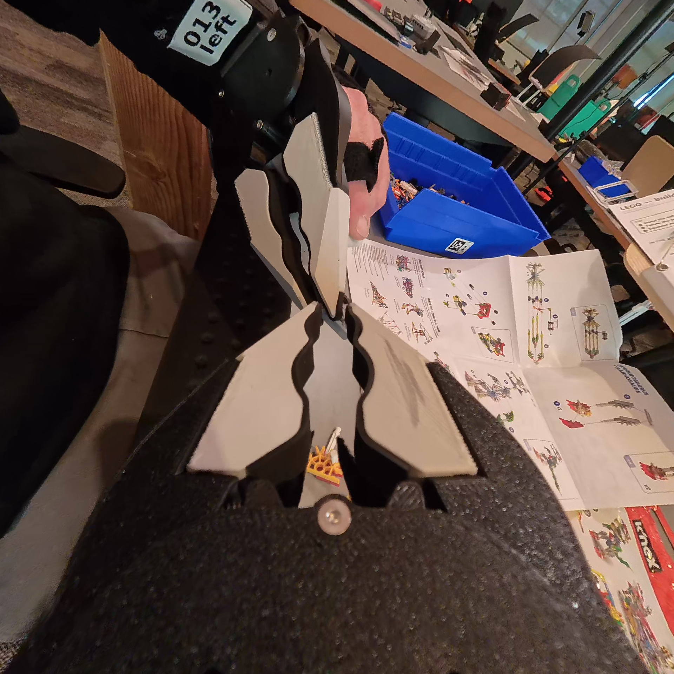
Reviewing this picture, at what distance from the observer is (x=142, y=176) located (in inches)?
28.26

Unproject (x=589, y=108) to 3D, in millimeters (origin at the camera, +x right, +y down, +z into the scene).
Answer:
(1603, -1452, 1795)

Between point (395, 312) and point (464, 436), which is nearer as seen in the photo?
point (464, 436)

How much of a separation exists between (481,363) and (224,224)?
0.380m

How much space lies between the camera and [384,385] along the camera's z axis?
0.086m

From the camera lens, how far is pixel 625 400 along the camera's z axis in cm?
37.8

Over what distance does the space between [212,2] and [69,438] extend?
1.033 ft

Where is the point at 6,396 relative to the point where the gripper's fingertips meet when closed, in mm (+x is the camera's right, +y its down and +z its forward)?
(-208, 52, 25)

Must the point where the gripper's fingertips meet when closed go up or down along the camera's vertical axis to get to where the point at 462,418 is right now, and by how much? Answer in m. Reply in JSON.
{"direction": "down", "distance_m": 0.037}

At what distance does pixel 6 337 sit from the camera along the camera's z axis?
0.587 ft

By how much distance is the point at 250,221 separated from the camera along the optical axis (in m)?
0.167

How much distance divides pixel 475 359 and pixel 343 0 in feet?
2.616

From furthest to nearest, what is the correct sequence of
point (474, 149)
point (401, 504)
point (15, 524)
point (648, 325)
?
point (648, 325) > point (474, 149) > point (15, 524) > point (401, 504)

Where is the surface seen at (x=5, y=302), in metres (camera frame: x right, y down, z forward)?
(-0.206, -0.021, 0.176)

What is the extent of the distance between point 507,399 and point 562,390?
104mm

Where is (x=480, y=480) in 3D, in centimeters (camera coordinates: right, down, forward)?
(3.1, 3.1, 6.2)

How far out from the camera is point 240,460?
2.55 inches

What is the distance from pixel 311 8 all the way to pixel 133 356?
727 mm

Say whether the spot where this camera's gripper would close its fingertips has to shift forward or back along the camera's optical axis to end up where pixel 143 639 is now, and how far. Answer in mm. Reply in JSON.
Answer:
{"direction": "back", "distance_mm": 114}

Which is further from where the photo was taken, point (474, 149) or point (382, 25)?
point (474, 149)

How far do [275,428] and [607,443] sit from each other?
18.49 inches

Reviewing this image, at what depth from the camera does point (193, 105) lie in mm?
193

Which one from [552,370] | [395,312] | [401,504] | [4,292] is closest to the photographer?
[401,504]

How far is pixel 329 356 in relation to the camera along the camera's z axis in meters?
0.309

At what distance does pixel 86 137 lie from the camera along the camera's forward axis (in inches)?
49.00

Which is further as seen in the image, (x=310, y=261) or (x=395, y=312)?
(x=395, y=312)

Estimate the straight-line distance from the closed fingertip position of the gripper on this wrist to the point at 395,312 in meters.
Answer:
0.238
